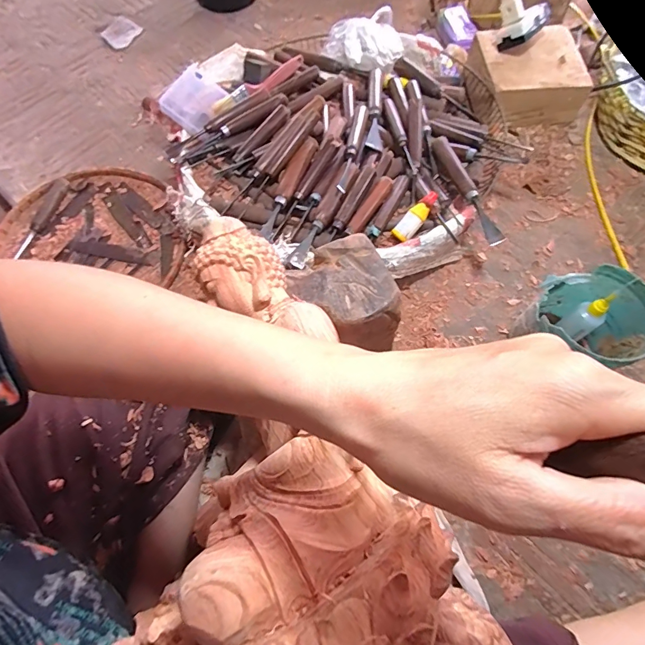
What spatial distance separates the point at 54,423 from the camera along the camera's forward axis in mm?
371

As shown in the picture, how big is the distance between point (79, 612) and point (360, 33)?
2.691 feet

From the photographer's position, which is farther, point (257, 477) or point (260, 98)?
point (260, 98)

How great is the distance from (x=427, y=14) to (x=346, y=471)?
924mm

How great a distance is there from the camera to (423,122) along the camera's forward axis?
0.593 metres

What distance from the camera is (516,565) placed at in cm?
41.7

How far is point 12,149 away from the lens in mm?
735

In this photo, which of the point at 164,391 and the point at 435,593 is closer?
the point at 164,391

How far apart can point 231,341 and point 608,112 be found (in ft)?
2.353

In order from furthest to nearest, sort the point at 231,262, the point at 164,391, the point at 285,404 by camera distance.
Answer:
the point at 231,262
the point at 164,391
the point at 285,404

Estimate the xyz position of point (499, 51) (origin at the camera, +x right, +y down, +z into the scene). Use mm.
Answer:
(277, -423, 629)

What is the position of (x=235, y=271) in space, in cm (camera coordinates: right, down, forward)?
(-7.0, -4.1, 32.4)

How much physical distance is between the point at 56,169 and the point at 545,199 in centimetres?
80.6

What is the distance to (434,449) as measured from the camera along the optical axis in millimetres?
124

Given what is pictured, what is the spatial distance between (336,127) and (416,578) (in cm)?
57.2

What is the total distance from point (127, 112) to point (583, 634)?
96.4 centimetres

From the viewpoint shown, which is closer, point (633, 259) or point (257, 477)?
point (257, 477)

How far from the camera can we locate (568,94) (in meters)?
0.609

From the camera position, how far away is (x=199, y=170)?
594mm

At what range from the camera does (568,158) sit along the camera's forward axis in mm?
623

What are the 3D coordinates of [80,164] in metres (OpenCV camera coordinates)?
(-0.421, -0.275, 0.701)

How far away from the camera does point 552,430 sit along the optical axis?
11.7cm

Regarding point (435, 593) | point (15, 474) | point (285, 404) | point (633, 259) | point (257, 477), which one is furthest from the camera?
point (633, 259)
